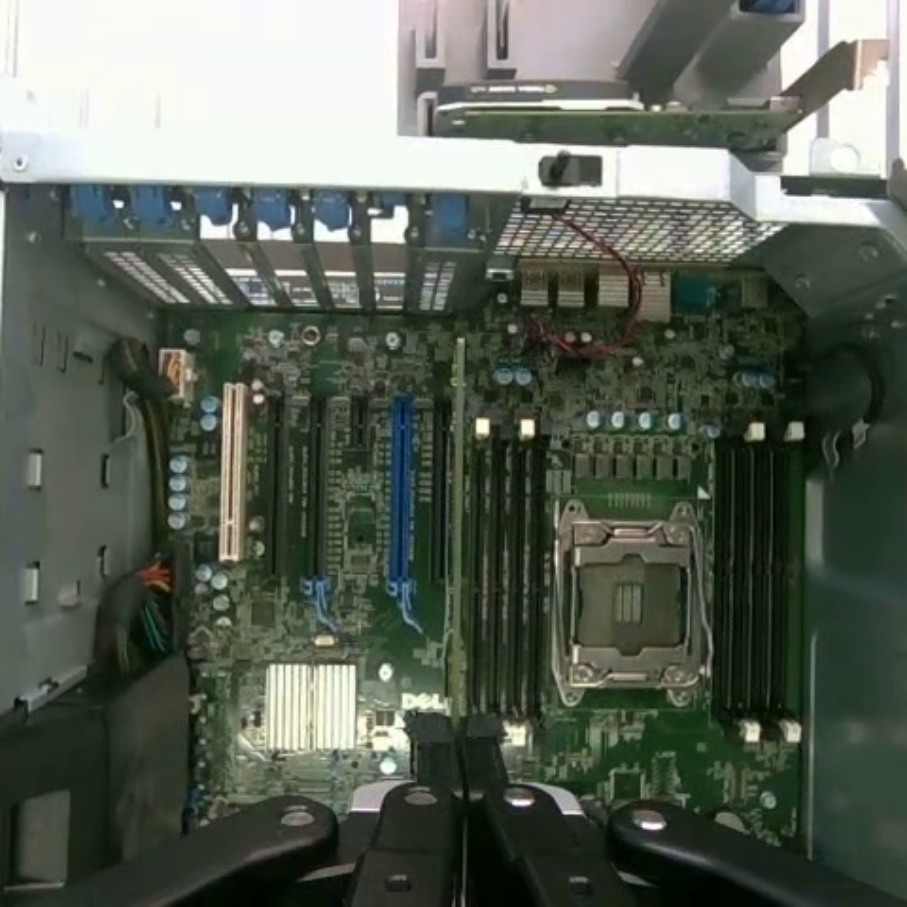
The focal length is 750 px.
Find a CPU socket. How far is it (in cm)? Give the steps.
Pixel: (630, 618)
Endpoints: (629, 522), (629, 686)
Apparent span = 686 - 522 = 164 px
Actual span ~ 8.2 cm
Distance from the camera = focal length * actual span / apparent span = 750 * 8.2 / 164 = 37.5 cm
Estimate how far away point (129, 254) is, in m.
0.279
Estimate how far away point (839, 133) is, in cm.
40.7
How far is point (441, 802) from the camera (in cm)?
10.1
